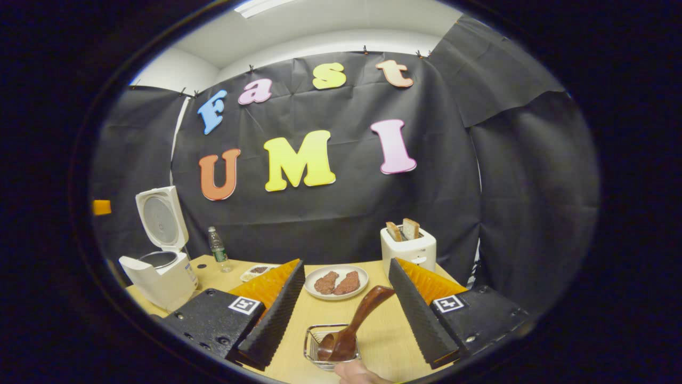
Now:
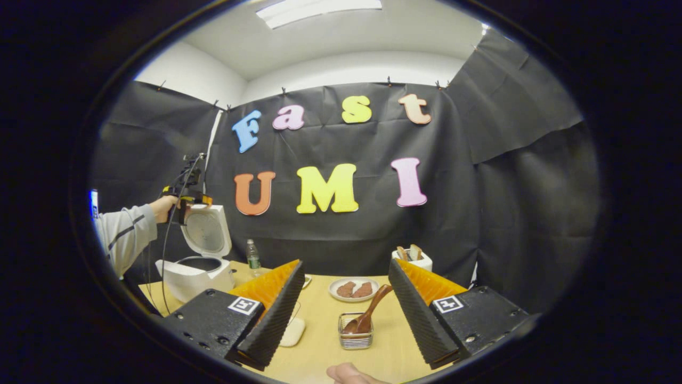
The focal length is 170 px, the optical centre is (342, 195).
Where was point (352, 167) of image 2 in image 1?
[326, 134]
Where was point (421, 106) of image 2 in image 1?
[401, 71]
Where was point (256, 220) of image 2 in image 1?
[222, 204]
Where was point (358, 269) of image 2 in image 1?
[341, 253]
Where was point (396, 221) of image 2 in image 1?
[382, 192]
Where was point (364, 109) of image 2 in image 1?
[338, 75]
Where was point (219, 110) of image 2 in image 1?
[187, 97]
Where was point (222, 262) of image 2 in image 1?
[179, 255]
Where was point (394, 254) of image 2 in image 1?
[383, 232]
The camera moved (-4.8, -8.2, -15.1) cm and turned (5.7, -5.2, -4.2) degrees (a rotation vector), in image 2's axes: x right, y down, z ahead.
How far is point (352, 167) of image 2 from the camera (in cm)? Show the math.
In image 1: (326, 134)
Lens distortion: too large to triangulate
Depth by eye ≈ 98.1 cm
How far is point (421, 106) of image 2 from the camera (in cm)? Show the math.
In image 1: (401, 71)
Lens distortion: too large to triangulate
Depth by eye ≈ 96.6 cm
